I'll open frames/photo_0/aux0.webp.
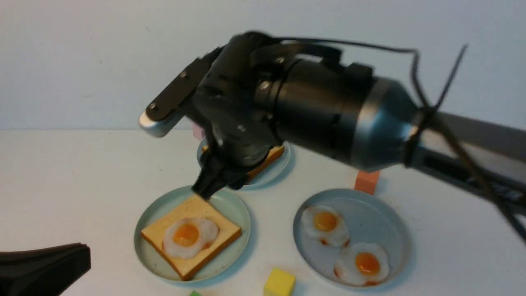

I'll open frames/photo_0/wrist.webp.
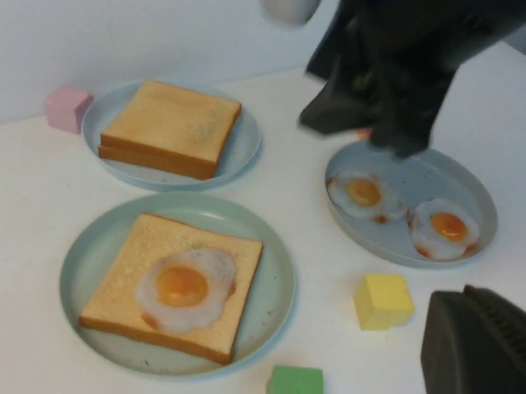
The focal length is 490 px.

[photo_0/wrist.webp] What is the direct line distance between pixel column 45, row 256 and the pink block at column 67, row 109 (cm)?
Measured in 3D, the distance from pixel column 45, row 256 to the pink block at column 67, row 109 is 17.2 cm.
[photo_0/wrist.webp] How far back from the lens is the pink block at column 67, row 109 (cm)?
The pink block at column 67, row 109 lies at roughly 51.4 cm from the camera.
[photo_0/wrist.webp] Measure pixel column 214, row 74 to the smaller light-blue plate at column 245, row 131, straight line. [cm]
The Euclidean distance from pixel column 214, row 74 to the smaller light-blue plate at column 245, row 131 measures 10.4 cm.
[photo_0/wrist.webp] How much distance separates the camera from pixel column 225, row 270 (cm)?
The camera sees pixel column 225, row 270 at a depth of 39.0 cm.
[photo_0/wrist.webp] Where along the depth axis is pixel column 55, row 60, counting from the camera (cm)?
The distance from the camera to pixel column 55, row 60 is 51.6 cm.
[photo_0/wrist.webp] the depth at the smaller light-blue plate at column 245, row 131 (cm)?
The distance between the camera and the smaller light-blue plate at column 245, row 131 comes out to 58.6 cm.
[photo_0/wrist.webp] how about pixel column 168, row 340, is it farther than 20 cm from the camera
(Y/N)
Y
